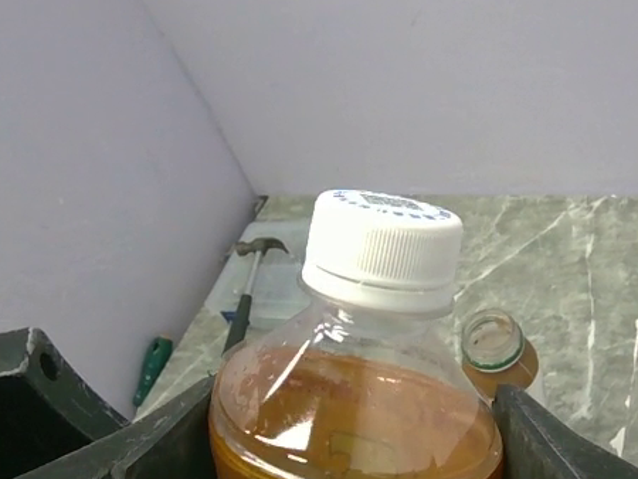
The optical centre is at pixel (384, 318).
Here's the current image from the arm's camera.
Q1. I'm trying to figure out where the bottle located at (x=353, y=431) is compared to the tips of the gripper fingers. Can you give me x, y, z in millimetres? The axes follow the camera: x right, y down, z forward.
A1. (0, 2, -37)

